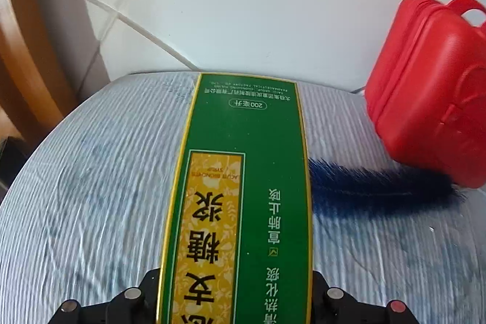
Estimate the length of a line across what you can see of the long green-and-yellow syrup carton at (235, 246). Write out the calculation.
True span ≈ 5.5 cm
Edge pixels: (163, 240), (312, 253)
Span in the image = √((312 - 163)² + (253 - 240)²) = 150 px
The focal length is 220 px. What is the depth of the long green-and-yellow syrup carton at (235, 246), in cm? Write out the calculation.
Distance from the camera = focal length × true span / span in the image = 220 × 5.5 / 150 = 8.1 cm
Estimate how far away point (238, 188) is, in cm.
8.8
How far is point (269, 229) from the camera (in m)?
0.08
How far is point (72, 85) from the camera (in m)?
0.33
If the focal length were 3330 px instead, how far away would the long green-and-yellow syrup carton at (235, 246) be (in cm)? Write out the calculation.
Distance from the camera = focal length × true span / span in the image = 3330 × 5.5 / 150 = 122.1 cm
